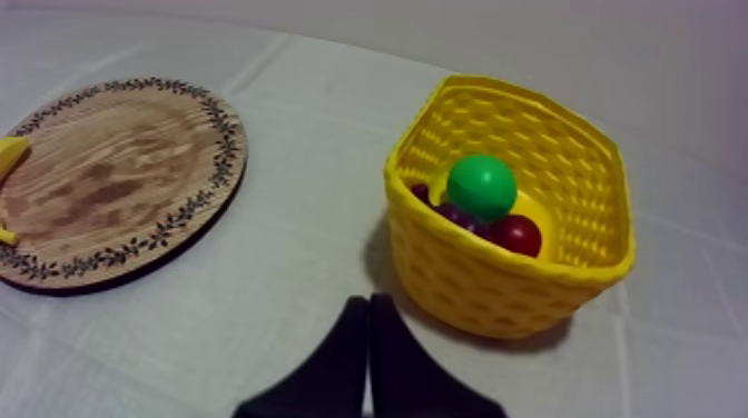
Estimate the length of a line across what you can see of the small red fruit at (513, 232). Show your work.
True size ≈ 4.3 cm
Edges: (491, 226), (541, 240)
Size in pixels = √((541 - 491)² + (240 - 226)²) = 52 px
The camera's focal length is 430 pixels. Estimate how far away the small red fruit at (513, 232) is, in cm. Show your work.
Distance from the camera = focal length · true size / size in pixels = 430 · 4.3 / 52 = 35.6 cm
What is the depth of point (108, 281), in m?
0.27
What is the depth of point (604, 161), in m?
0.36
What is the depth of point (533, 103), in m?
0.39
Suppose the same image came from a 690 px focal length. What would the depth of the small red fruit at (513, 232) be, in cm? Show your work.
Distance from the camera = focal length · true size / size in pixels = 690 · 4.3 / 52 = 57.1 cm
